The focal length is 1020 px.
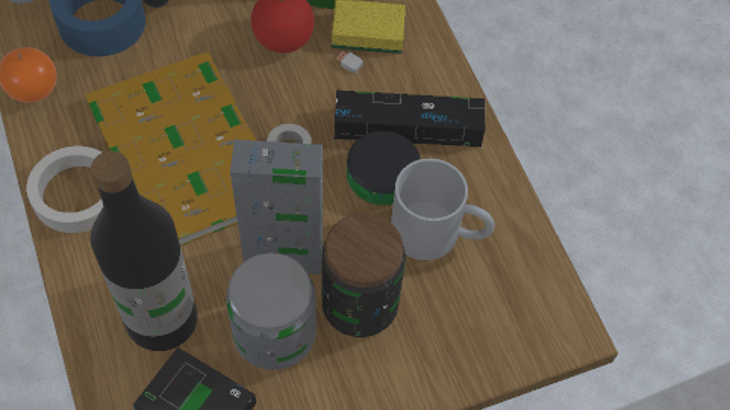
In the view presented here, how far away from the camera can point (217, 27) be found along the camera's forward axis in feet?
4.283

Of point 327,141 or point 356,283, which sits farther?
point 327,141

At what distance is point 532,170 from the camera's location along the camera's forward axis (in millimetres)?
2343

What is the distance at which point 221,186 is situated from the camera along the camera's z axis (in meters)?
1.167

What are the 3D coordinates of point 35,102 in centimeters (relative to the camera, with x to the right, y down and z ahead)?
(-38.6, -12.0, 122.4)

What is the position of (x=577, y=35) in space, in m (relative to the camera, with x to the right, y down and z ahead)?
(0.533, -0.425, 2.551)

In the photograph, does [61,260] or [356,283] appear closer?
[356,283]

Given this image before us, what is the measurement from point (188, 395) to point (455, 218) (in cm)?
33.0

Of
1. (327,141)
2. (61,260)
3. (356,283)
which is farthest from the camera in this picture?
(327,141)

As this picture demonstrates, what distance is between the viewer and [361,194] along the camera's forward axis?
1.173m

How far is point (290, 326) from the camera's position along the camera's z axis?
99.3 cm

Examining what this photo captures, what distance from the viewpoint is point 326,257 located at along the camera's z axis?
3.277 ft

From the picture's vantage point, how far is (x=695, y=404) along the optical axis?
2.064m

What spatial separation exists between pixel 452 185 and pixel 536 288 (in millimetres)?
150

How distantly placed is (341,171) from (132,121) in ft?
0.818

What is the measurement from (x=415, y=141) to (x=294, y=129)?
5.69 inches

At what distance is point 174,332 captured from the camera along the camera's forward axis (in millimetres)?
1054
